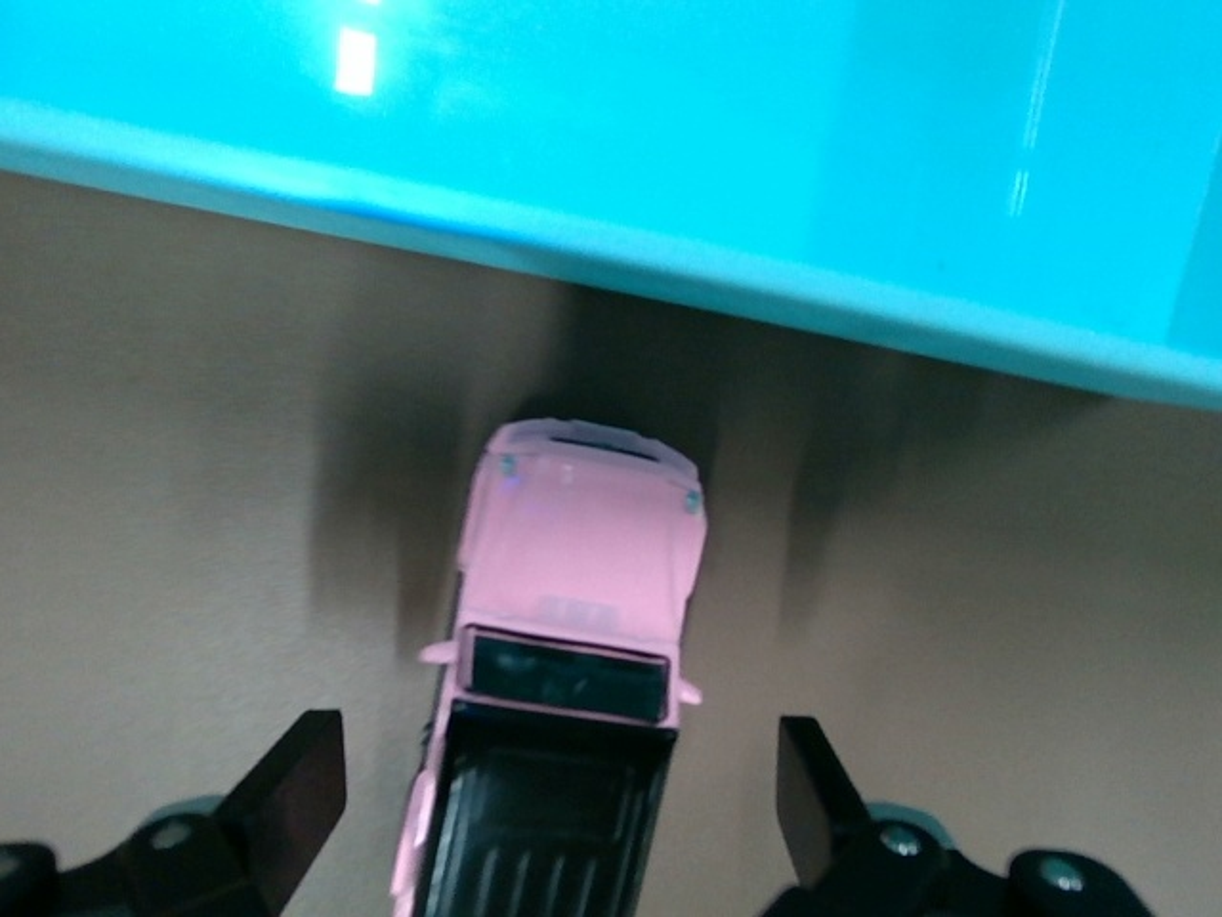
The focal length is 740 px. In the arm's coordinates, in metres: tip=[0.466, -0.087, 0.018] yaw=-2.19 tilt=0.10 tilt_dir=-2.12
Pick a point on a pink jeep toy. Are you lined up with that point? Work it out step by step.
Pink jeep toy: pixel (564, 669)
Going straight down, the gripper lands at: (566, 730)
Error right in the image ~ -0.001 m
Error up in the image ~ 0.022 m
Image right, in the arm's axes = (cos(yaw), sin(yaw)) = (cos(-2.19), sin(-2.19)) = (-0.580, -0.814)
Image up, in the arm's axes = (-sin(yaw), cos(yaw)) = (0.814, -0.580)
Move = error right * image right + error up * image up = -0.001 * (-0.580, -0.814) + 0.022 * (0.814, -0.580) = (0.018, -0.012) m
New position = tip + move = (0.466, -0.087) + (0.018, -0.012) = (0.484, -0.099) m
Distance to move = sqrt(0.018**2 + (-0.012)**2) = 0.022 m
Lined up (within 0.02 m)? 0.022 >= 0.02, so no
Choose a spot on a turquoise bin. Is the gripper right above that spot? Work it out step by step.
Turquoise bin: pixel (631, 134)
Going straight down, the gripper lands at: (566, 730)
Error right in the image ~ 0.019 m
Error up in the image ~ 0.137 m
Image right, in the arm's axes = (cos(yaw), sin(yaw)) = (cos(-2.19), sin(-2.19)) = (-0.580, -0.814)
Image up, in the arm's axes = (-sin(yaw), cos(yaw)) = (0.814, -0.580)
Move = error right * image right + error up * image up = 0.019 * (-0.580, -0.814) + 0.137 * (0.814, -0.580) = (0.100, -0.095) m
New position = tip + move = (0.466, -0.087) + (0.100, -0.095) = (0.566, -0.182) m
Distance to move = sqrt(0.100**2 + (-0.095)**2) = 0.138 m
Lined up (within 0.02 m)? 0.138 >= 0.02, so no
